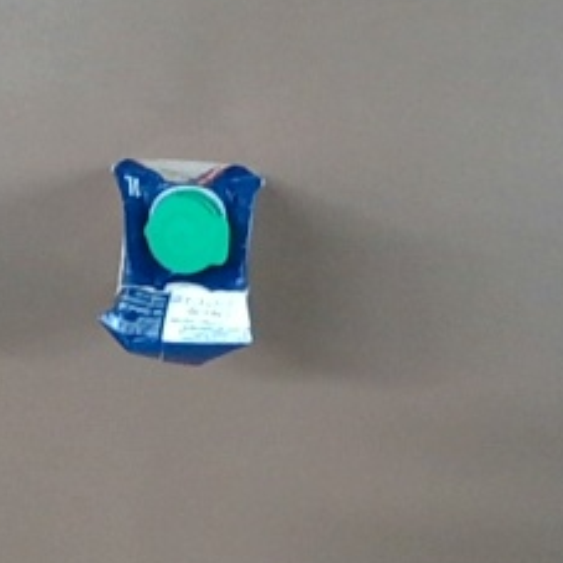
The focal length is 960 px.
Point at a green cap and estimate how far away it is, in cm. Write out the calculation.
Location: (187, 229)
Endpoints: (187, 187), (187, 274)
Size in pixels = 274 - 187 = 87 px
True size ≈ 3.4 cm
Depth = focal length × true size / size in pixels = 960 × 3.4 / 87 = 37.5 cm
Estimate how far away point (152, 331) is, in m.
0.384
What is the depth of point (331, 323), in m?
0.580
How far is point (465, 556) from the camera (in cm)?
60.1
